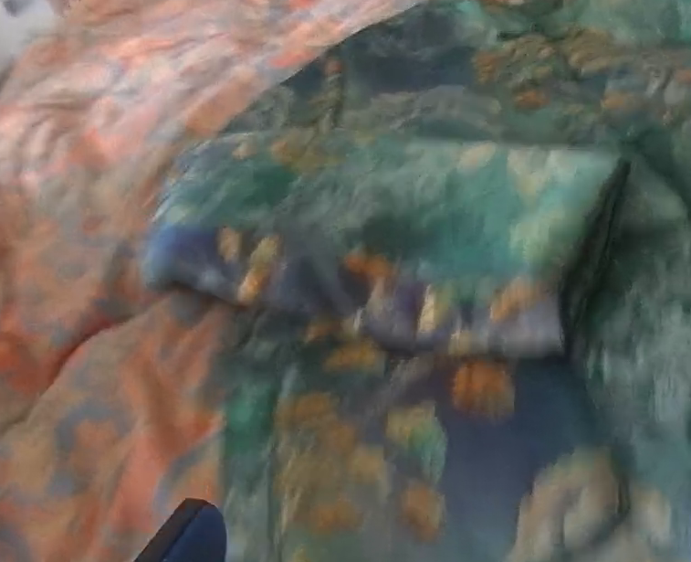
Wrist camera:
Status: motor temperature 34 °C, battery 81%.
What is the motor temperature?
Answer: The motor temperature is 34 °C.
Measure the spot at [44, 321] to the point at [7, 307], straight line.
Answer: 6.1 centimeters
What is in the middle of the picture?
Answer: It is a folded piece of green patterned fabric.
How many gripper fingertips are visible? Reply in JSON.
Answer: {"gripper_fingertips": 1}
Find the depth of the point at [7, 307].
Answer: 44.2 centimeters
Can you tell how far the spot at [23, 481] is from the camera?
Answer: 30.7 centimeters
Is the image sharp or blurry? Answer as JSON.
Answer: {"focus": "blurry"}
